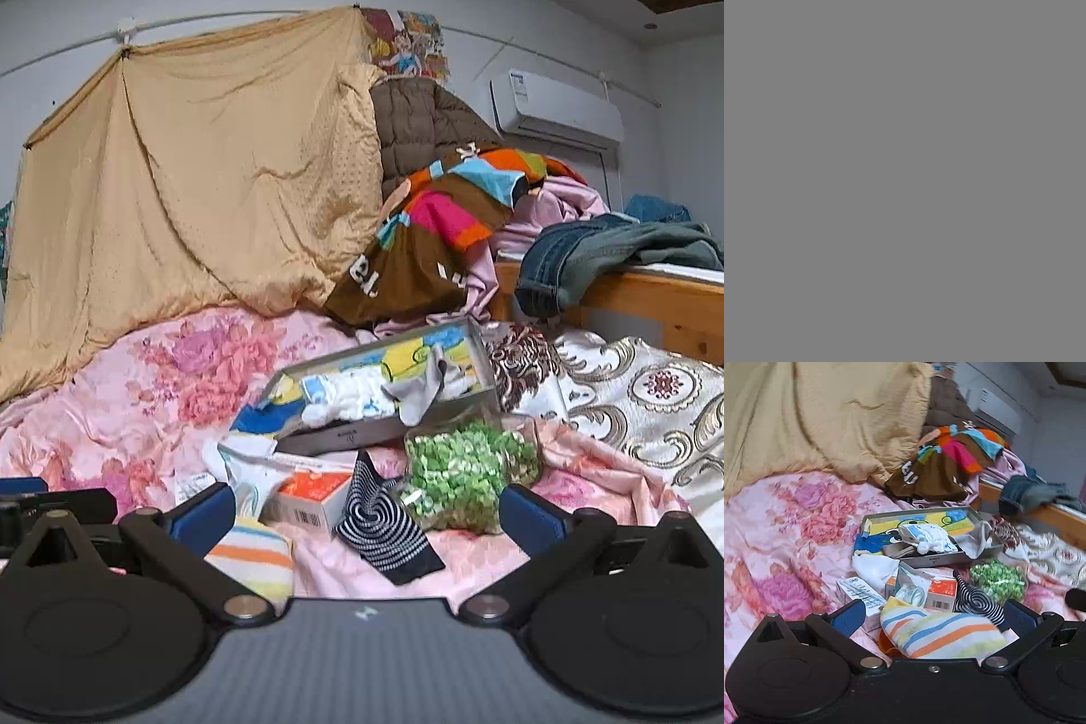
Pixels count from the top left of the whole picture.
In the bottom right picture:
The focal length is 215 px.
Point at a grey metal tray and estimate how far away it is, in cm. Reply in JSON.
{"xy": [935, 561], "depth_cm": 49.5}
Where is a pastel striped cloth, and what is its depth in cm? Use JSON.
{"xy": [941, 634], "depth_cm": 21.8}
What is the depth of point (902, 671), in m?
0.057
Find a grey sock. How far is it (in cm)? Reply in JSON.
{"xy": [975, 543], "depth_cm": 50.6}
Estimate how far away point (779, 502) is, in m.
0.540
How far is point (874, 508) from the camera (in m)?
0.726
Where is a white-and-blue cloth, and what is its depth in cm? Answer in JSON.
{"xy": [929, 538], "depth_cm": 48.3}
